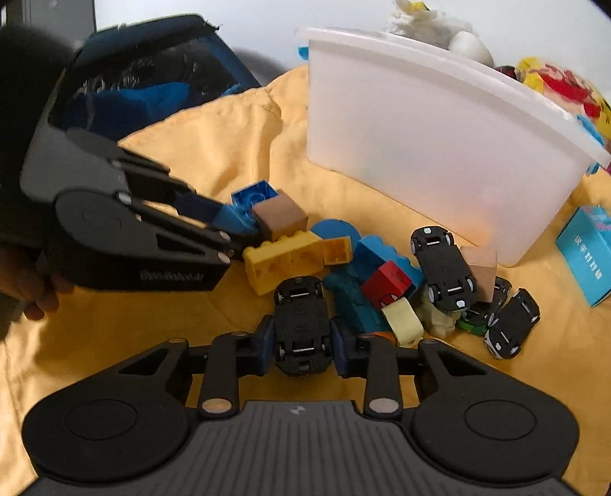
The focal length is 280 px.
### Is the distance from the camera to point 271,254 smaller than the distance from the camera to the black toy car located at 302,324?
nope

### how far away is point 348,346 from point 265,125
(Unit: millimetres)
277 mm

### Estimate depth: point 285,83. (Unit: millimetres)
412 mm

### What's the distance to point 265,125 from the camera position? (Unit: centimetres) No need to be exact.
30 cm

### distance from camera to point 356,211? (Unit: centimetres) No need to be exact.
23 cm

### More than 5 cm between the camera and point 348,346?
yep

